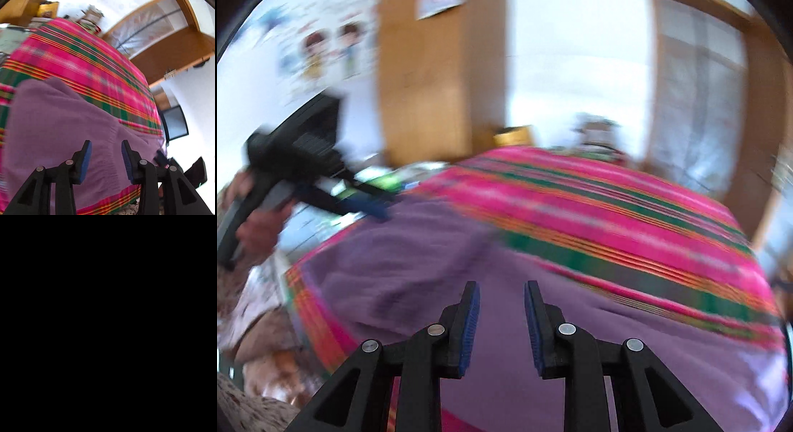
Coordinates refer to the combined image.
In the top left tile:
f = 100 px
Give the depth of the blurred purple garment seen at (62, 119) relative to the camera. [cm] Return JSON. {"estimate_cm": 14.9}
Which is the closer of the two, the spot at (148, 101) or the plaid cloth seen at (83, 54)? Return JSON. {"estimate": "plaid cloth seen at (83, 54)"}
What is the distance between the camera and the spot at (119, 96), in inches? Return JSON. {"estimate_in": 13.7}
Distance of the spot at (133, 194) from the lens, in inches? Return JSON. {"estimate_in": 8.1}
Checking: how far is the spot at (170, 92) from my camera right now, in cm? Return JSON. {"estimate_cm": 131.8}
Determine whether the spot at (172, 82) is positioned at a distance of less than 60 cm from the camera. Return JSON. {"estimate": false}
